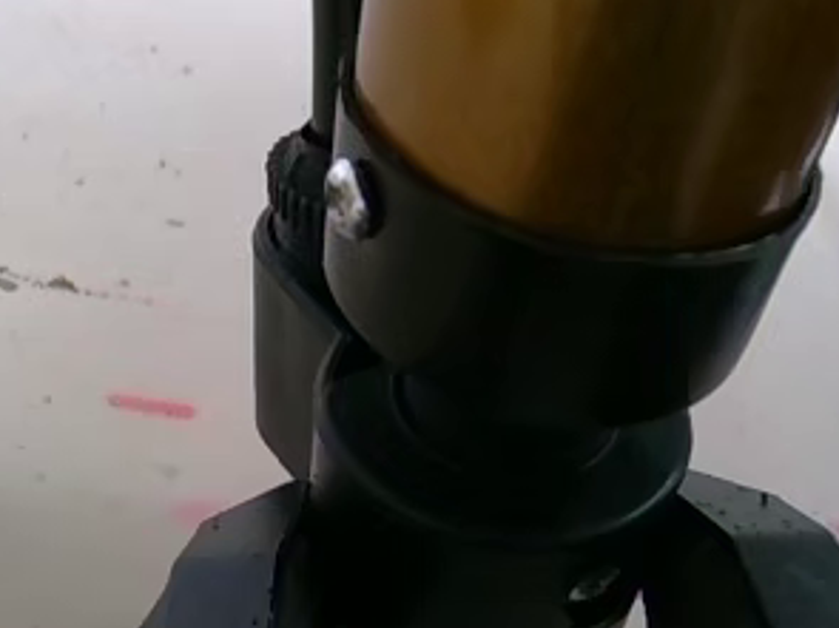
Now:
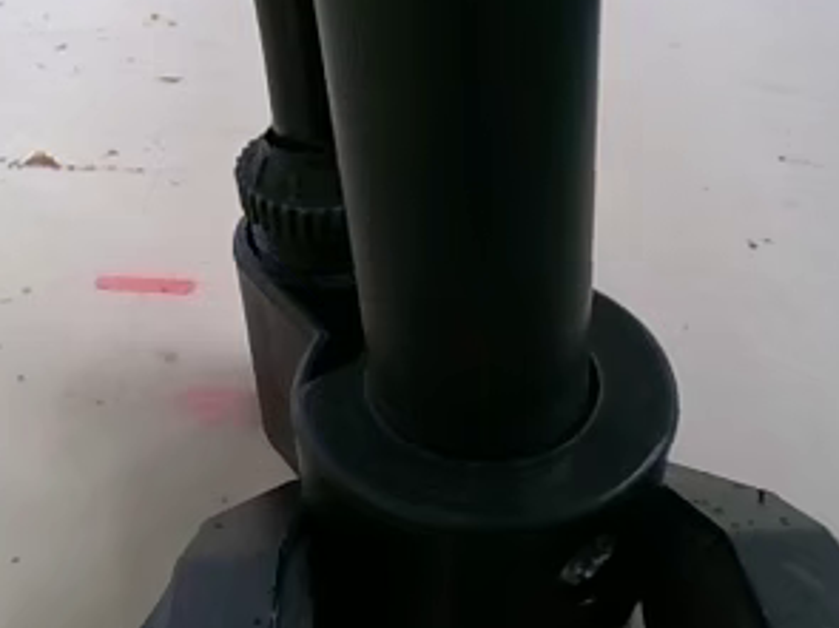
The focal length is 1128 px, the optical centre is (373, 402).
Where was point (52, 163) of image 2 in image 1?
[71, 287]
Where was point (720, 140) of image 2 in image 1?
hidden
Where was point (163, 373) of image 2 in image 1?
[165, 485]
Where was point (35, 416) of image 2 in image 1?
[53, 511]
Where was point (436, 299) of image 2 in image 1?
moved
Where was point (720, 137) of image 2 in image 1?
hidden
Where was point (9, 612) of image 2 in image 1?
out of view
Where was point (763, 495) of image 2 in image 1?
on the gripper
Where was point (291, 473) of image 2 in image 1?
on the gripper
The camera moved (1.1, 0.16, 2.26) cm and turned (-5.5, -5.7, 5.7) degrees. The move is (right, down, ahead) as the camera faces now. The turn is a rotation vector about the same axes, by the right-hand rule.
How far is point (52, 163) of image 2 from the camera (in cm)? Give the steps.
Same point in image 1: (71, 287)
Lens distortion: small
With the camera's turn undone = (71, 287) rotated by (5.5, 5.7, -5.7) degrees = (170, 205)
Parallax in x = 170 - 52 = 118 px
Pixels from centre = 170 - 373 = -203 px
Depth = (focal length × move right - pixels from centre × move ahead) / parallax = (1128 × 1.1 - (-203) × 2.26) / 118 = (1240.8 - (-458.78)) / 118 = 1699.58 / 118 = 14.4 cm
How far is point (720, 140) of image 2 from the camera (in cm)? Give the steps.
Same point in image 1: hidden, so can't triangulate
Estimated depth ≈ 15.1 cm
